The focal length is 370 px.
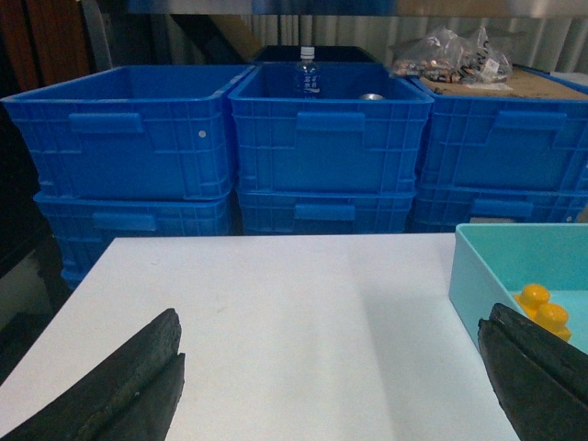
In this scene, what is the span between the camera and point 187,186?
586 mm

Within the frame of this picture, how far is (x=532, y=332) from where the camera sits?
0.08 metres

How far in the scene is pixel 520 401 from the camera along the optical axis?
0.09 meters

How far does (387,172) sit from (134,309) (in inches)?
17.03

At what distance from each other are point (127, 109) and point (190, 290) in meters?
0.27

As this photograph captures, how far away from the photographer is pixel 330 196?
635mm

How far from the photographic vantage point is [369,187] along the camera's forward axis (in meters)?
0.64

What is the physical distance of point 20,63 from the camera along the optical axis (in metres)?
0.76

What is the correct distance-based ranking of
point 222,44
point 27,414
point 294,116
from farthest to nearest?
point 222,44
point 294,116
point 27,414

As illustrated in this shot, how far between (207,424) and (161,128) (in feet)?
1.31

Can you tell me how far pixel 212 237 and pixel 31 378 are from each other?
300mm

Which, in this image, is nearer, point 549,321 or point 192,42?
point 549,321

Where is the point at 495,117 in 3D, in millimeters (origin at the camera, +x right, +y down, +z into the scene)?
(314, -183, 602)

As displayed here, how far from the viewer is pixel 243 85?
2.144ft

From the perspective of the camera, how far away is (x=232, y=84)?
625 mm

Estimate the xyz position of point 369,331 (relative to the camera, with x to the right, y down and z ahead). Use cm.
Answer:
(7.8, 11.8, 42.9)

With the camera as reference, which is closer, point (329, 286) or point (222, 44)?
point (329, 286)
